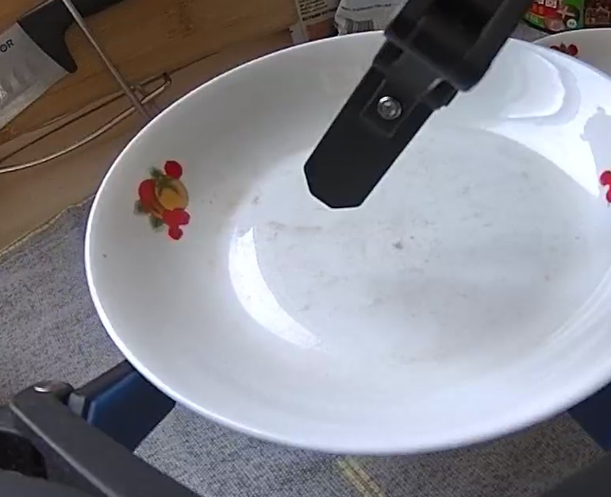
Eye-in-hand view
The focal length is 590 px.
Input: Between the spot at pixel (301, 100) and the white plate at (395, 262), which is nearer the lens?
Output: The white plate at (395, 262) is nearer.
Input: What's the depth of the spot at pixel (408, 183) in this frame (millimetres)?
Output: Roughly 189 mm.
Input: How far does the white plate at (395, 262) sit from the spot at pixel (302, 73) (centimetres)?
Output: My estimate is 7.8 cm.
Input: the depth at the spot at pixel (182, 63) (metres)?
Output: Roughly 0.358 m.
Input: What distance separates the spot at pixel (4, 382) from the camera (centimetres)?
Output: Roughly 26.3 cm.
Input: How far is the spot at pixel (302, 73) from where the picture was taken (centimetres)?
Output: I'd say 20.5 cm.
